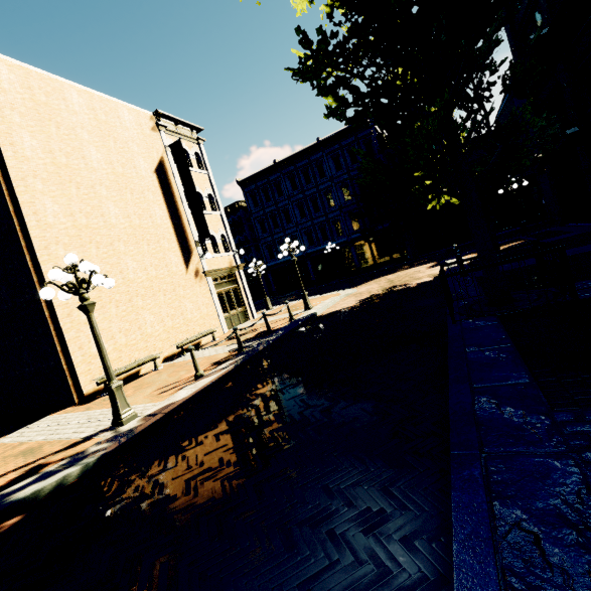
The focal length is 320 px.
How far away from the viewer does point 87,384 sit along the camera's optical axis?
10.6 metres

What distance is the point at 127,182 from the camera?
45.1 feet

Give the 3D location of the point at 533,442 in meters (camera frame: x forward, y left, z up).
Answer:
(2.78, -2.00, -1.23)

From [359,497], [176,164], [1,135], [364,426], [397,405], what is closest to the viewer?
[359,497]

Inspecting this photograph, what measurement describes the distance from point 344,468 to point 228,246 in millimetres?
17142

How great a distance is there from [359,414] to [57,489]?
4.73 meters

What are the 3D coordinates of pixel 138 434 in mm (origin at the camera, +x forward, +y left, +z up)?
(5943, 2873, -2527)

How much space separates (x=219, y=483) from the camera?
12.6 feet

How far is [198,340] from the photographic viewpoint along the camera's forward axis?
50.1ft

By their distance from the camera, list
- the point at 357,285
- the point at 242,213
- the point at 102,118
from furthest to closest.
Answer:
the point at 242,213 → the point at 357,285 → the point at 102,118

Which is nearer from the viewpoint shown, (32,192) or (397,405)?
(397,405)

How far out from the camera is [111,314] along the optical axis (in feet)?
38.8

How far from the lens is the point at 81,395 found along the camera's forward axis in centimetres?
1050

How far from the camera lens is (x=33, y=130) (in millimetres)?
10834

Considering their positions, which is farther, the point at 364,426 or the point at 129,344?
the point at 129,344

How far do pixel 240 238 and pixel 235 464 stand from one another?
35.9 m

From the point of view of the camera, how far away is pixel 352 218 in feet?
104

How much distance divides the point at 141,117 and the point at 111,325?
10.4m

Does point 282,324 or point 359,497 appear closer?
point 359,497

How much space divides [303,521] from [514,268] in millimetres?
10820

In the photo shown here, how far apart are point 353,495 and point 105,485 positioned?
3737 mm

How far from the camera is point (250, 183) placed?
1387 inches

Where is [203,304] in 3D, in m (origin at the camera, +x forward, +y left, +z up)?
(16.13, 4.60, -0.42)
